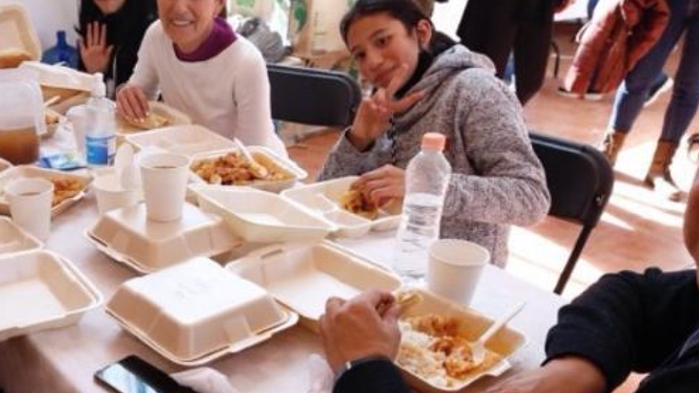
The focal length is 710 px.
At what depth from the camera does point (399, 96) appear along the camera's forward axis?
1913 mm

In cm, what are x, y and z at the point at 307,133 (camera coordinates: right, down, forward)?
(-28, -41, 476)

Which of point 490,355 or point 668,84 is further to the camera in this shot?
point 668,84

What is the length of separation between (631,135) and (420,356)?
465cm

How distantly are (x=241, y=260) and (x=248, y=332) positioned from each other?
0.21 meters

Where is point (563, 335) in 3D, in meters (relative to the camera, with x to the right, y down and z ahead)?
(0.33, 0.22, 1.10)

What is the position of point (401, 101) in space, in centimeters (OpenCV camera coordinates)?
(13, -24, 185)

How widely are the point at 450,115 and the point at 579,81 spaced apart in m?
2.19

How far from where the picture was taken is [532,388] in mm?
994

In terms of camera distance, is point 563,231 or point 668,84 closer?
point 563,231

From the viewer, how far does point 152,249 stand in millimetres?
1301

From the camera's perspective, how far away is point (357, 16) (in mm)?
1886

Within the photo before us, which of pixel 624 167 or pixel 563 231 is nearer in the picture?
pixel 563 231

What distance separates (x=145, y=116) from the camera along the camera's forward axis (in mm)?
2274

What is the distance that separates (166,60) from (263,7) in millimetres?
2310

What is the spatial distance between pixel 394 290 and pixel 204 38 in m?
1.53

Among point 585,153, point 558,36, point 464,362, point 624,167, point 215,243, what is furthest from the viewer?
point 558,36

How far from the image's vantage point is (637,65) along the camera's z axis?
152 inches

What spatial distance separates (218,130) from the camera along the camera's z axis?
2.53 metres

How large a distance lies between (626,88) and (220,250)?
3175 millimetres

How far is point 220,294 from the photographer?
1.11 metres

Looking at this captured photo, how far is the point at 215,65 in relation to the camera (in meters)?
2.49

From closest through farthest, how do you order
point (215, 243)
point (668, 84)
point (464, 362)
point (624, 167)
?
point (464, 362) → point (215, 243) → point (624, 167) → point (668, 84)
